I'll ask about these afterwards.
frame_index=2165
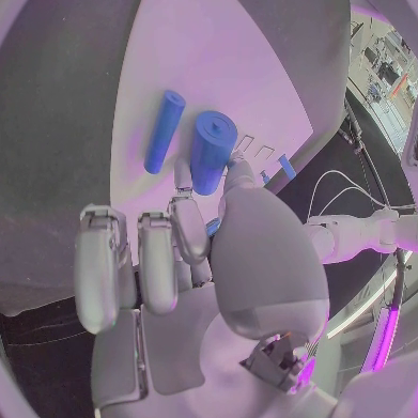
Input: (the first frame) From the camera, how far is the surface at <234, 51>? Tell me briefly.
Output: In camera coordinates, the surface at <234, 51> has a depth of 7.1 centimetres.
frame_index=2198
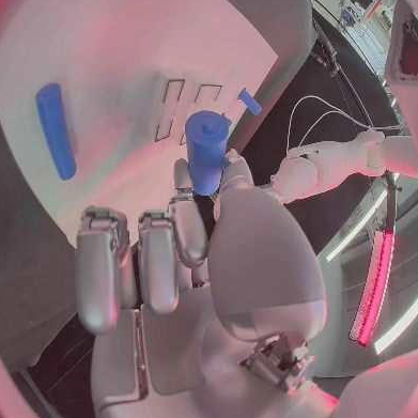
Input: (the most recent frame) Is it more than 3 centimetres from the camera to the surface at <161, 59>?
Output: yes
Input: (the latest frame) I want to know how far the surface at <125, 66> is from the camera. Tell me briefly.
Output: The surface at <125, 66> has a depth from the camera of 6.6 centimetres.
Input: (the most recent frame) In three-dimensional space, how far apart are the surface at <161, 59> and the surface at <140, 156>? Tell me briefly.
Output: Between the surface at <161, 59> and the surface at <140, 156>, the distance is 8.8 centimetres.
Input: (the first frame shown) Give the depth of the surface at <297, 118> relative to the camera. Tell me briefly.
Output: The surface at <297, 118> is at a depth of 18.4 centimetres.
